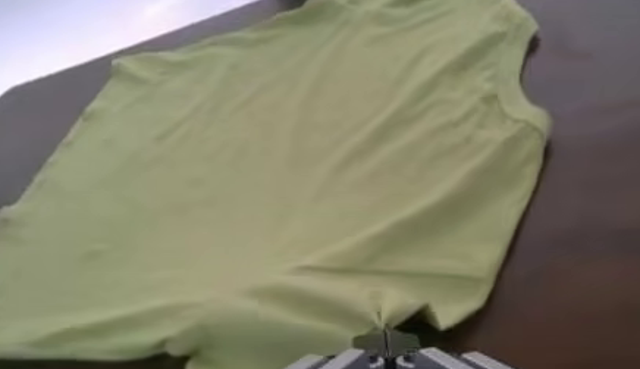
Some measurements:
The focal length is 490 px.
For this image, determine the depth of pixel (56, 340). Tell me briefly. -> Approximately 0.400 metres.
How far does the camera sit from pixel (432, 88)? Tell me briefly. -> Estimated at 0.462 metres.
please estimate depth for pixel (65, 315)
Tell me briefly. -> Pixel (65, 315) sits about 0.424 metres away.
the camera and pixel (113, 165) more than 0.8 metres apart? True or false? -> false
